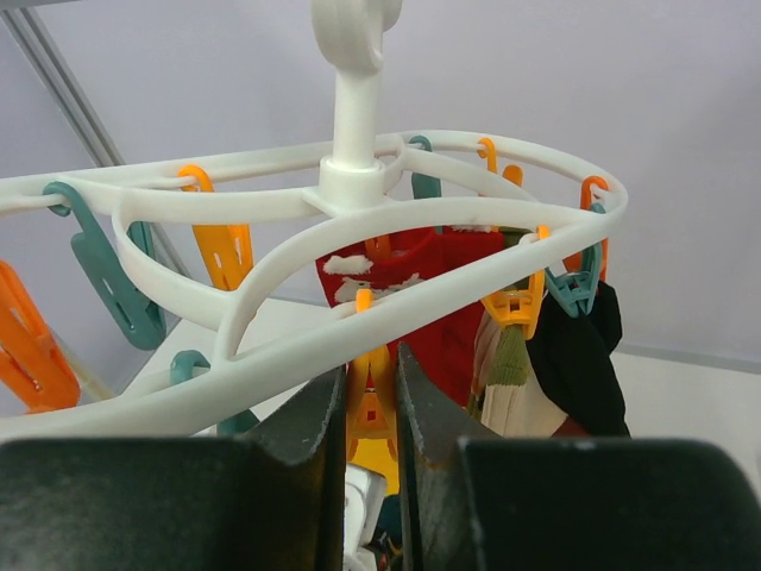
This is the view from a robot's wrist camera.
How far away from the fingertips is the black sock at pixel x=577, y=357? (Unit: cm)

Distance is 15.8 cm.

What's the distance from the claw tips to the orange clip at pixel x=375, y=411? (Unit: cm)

Around 2.0 cm, I'd say.

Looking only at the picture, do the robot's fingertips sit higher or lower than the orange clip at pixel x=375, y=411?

In the picture, the robot's fingertips appear higher than the orange clip at pixel x=375, y=411.

